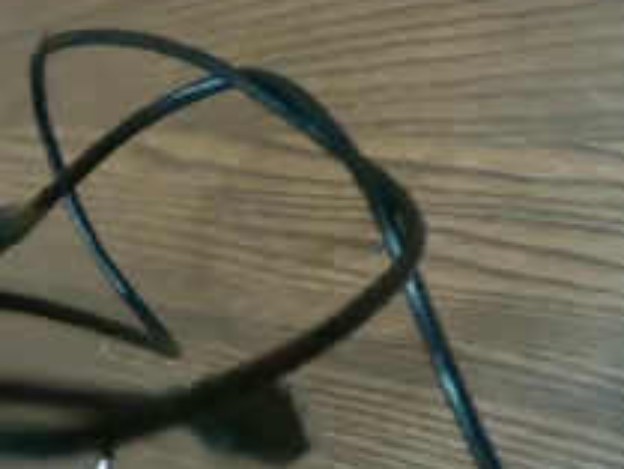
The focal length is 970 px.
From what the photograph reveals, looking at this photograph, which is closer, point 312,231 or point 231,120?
point 312,231

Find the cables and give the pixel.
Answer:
(368, 225)

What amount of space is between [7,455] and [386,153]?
0.713 feet

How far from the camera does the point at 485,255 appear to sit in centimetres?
31.6

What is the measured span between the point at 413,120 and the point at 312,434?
116 millimetres

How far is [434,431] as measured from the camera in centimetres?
31.3

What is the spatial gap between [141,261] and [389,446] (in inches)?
5.67

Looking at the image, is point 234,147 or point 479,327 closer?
point 479,327

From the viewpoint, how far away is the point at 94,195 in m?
0.440

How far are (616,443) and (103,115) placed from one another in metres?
0.276

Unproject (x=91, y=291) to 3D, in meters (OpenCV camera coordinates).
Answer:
(-0.092, 0.024, 0.426)

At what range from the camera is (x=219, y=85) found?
0.407 meters

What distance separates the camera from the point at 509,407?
0.299 meters

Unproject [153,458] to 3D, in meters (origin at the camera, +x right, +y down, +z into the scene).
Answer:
(-0.059, 0.085, 0.383)

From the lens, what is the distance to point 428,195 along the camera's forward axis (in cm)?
33.5

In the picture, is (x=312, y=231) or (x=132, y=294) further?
(x=132, y=294)

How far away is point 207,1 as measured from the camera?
42.6 cm

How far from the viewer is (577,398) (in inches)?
11.26
